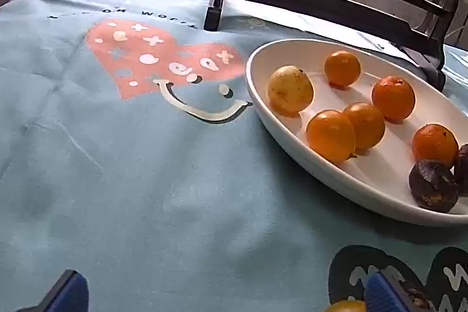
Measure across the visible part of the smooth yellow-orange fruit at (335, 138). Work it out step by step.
Actual span ≈ 3.8 cm
Endpoints: (311, 118), (353, 152)
Apparent span = √((353 - 311)² + (152 - 118)²) = 54 px
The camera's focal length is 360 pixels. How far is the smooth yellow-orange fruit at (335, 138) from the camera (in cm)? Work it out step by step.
Depth = focal length · actual span / apparent span = 360 · 3.8 / 54 = 25.3 cm
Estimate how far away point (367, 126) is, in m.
0.260
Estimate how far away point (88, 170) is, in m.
0.204
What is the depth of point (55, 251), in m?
0.164
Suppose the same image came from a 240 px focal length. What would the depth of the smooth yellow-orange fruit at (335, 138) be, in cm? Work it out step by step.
Depth = focal length · actual span / apparent span = 240 · 3.8 / 54 = 16.9 cm
